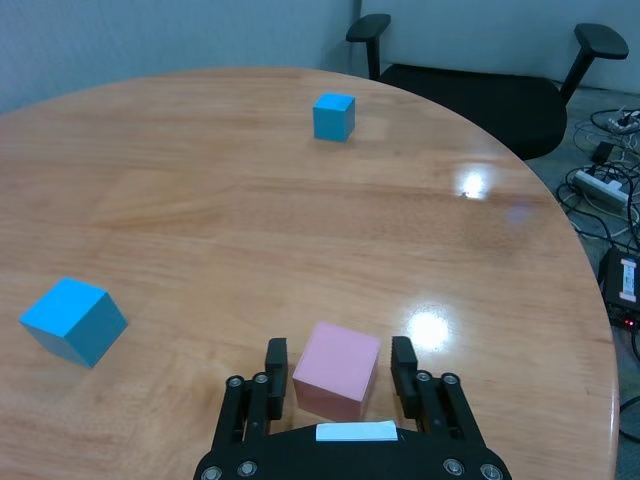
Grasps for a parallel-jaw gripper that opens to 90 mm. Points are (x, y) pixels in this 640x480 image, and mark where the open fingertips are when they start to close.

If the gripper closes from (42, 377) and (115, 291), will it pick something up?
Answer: Yes

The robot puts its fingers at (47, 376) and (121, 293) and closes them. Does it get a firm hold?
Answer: Yes

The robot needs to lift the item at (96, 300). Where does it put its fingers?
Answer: [[35, 380], [121, 288]]

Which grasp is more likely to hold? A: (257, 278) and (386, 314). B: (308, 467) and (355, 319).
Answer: B

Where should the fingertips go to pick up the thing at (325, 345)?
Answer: [[286, 367], [395, 404]]

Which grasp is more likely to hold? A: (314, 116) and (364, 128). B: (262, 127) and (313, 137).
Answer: A

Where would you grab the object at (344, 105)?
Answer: [[308, 121], [362, 130]]

